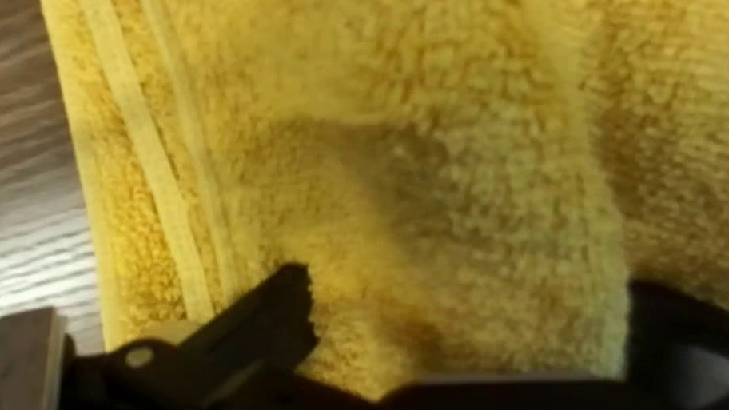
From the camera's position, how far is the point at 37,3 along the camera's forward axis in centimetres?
12.6

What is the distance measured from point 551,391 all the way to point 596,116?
0.06 m

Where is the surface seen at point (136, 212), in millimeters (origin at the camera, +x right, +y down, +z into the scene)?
(-53, 2, 136)

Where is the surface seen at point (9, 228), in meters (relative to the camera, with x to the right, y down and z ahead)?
(-0.093, 0.006, 0.152)

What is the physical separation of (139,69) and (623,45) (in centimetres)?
9.9

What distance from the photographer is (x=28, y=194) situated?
14.7cm

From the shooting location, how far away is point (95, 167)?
0.14 metres

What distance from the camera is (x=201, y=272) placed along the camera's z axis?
0.14m

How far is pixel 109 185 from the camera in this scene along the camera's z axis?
135 mm

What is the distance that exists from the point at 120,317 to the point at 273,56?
75 mm

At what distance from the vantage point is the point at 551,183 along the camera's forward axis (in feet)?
0.40

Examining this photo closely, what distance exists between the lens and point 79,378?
0.10 m

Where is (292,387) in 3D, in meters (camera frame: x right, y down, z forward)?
(-0.011, 0.027, 0.087)

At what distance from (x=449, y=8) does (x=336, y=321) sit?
7.4cm

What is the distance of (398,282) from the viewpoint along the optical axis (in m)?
0.14

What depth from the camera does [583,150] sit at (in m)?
0.12

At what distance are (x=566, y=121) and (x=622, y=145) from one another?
12 mm

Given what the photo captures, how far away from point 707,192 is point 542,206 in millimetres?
32
